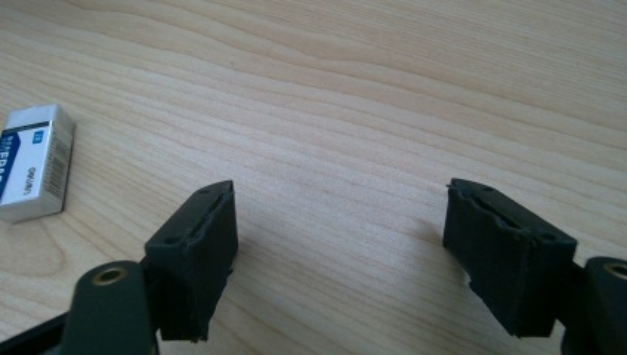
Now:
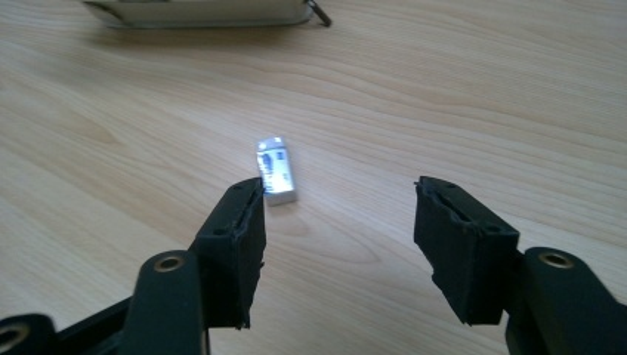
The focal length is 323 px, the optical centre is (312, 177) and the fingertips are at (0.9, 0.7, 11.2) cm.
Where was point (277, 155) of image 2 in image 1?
[36, 135]
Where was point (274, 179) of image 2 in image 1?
[10, 178]
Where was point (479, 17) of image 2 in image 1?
out of view
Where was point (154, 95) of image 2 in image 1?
out of view
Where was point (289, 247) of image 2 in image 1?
[20, 299]
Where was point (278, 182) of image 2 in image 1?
[17, 183]
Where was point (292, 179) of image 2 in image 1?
[42, 178]
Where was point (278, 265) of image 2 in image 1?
out of view
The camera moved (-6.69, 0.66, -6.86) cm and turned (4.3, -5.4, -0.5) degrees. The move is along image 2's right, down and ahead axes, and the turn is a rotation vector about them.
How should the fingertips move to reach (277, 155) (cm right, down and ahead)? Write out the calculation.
In image 1: (36, 135)
Lens distortion: small
With the camera's turn undone = (36, 135) rotated by (-4.3, 5.4, 0.5) degrees = (87, 159)
Shift in x = 87 − 277 = -190 px
Pixels from centre = 87 − 312 = -225 px
Depth = (focal length × move right − pixels from centre × move ahead) ÷ shift = (323 × (-6.69) − (-225) × (-6.86)) ÷ (-190) = (-2160.87 − 1543.5) ÷ (-190) = -3704.37 ÷ (-190) = 19.5 cm
Right of the camera = (x − centre x) × depth ÷ focal length = (277 − 312) × 19.5 ÷ 323 = -2.1 cm
Down from the camera = (y − centre y) × depth ÷ focal length = (155 − 177) × 19.5 ÷ 323 = -1.3 cm
From the fingertips = (right, down, depth) − fingertips = (-2.1, -1.3, 19.5) − (0.9, 0.7, 11.2) = (-3.0, -2.0, 8.3) cm
If I closed now, would that point be between the fingertips? no
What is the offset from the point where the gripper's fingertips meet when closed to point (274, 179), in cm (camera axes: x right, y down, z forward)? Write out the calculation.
In image 1: (10, 178)
Lens distortion: small
With the camera's turn undone = (10, 178) rotated by (-4.3, 5.4, 0.5) degrees = (62, 199)
Shift in x = 62 − 274 = -212 px
Pixels from centre = 62 − 312 = -250 px
Depth = (focal length × move right − pixels from centre × move ahead) ÷ shift = (323 × (-6.69) − (-250) × (-6.86)) ÷ (-212) = (-2160.87 − 1715) ÷ (-212) = -3875.87 ÷ (-212) = 18.3 cm
Right of the camera = (x − centre x) × depth ÷ focal length = (274 − 312) × 18.3 ÷ 323 = -2.2 cm
Down from the camera = (y − centre y) × depth ÷ focal length = (179 − 177) × 18.3 ÷ 323 = 0.1 cm
From the fingertips = (right, down, depth) − fingertips = (-2.2, 0.1, 18.3) − (0.9, 0.7, 11.2) = (-3.1, -0.6, 7.1) cm
If I closed now, would that point be between the fingertips? no
